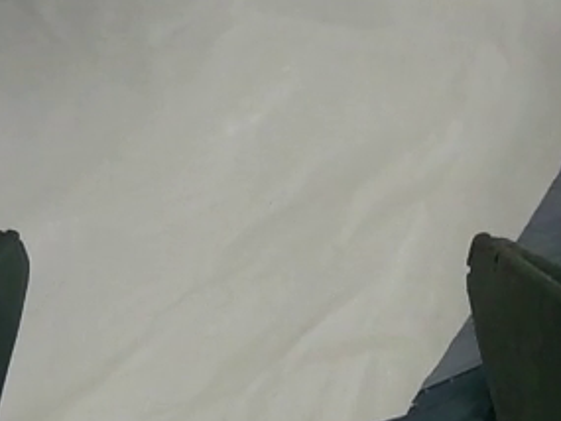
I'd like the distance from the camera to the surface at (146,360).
26.8 cm
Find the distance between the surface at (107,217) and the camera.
22.2 cm
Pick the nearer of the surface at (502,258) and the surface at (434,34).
the surface at (502,258)
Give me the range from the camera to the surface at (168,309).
26.0 cm
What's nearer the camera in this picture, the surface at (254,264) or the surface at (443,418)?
the surface at (254,264)
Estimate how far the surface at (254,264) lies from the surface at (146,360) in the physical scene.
5.0 cm
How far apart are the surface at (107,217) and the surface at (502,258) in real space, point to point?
12.5 cm
